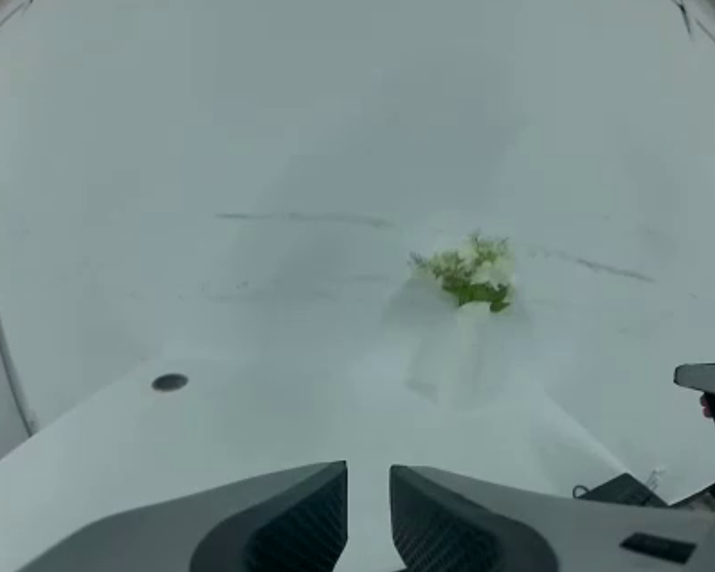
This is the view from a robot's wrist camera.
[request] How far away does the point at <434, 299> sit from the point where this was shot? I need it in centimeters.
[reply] approximately 50.6 centimeters
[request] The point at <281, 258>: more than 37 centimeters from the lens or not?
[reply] yep
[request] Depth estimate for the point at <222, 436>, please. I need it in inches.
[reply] approximately 12.8 inches
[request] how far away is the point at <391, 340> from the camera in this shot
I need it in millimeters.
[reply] approximately 517 millimeters
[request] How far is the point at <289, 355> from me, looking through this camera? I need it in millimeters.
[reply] approximately 531 millimeters
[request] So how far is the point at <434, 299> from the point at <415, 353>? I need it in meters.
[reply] approximately 0.114 meters
